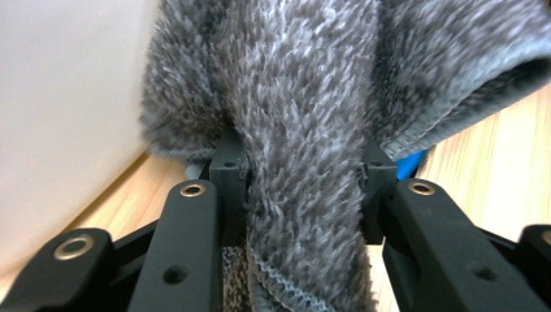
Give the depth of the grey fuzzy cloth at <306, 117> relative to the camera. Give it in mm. 72 millimetres
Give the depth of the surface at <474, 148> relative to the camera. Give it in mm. 150 millimetres
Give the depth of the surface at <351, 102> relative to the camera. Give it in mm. 73 millimetres
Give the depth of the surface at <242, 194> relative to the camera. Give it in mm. 78 millimetres
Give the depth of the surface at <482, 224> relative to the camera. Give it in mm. 130 millimetres
